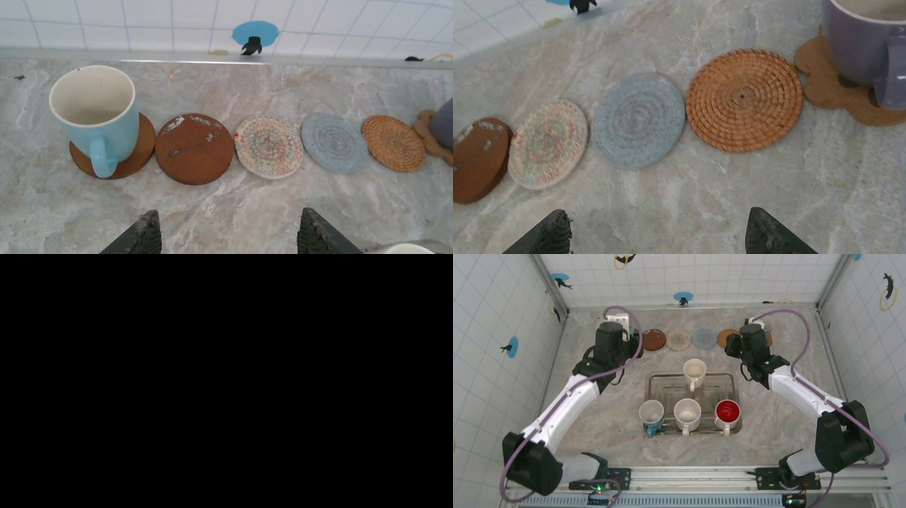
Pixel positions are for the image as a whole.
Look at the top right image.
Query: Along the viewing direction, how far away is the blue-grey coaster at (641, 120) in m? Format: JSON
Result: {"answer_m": 0.342}
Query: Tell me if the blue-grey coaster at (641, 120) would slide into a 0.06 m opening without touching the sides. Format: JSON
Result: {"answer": false}
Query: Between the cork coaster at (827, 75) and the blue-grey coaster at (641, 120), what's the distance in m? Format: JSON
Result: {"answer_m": 0.176}
